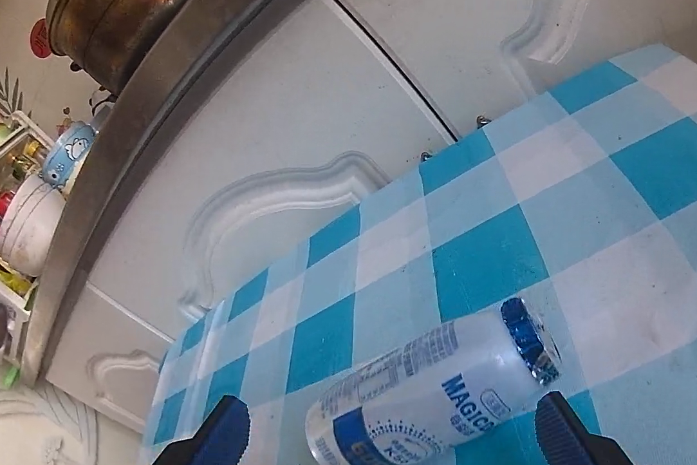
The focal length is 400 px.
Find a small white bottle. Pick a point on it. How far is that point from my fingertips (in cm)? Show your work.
Where the fingertips would meet: pixel (399, 402), depth ≈ 12.9 cm
Small white bottle: pixel (431, 393), depth ≈ 12.2 cm
Ahead = object depth - fingertip depth = 12.2 - 12.9 = -0.7 cm
Right of the fingertips ≈ 1.0 cm
Down from the fingertips ≈ -0.5 cm
Distance = √(ahead² + right² + down²) = √((-0.7)² + 1.0² + (-0.5)²) = 1.3 cm
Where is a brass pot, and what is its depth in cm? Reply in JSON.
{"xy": [129, 0], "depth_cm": 28.3}
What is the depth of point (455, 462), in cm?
14.4
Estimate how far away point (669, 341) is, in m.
0.116
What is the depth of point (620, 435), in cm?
11.1
